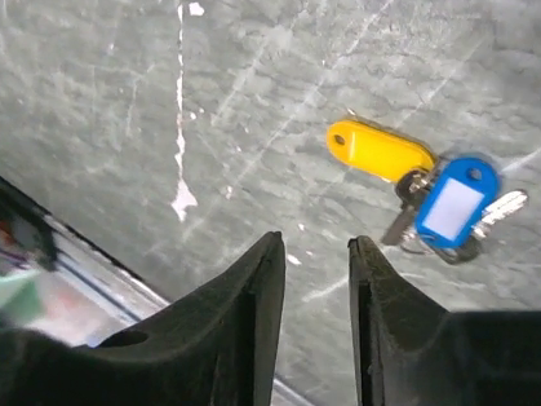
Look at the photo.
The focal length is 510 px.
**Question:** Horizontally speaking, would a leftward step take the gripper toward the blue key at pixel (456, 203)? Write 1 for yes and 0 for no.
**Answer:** 0

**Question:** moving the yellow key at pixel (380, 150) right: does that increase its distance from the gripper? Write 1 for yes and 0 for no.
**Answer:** 1

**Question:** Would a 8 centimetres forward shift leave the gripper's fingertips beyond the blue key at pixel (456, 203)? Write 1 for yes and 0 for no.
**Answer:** 1

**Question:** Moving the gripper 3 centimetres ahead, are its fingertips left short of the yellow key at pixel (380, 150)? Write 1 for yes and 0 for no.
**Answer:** 1

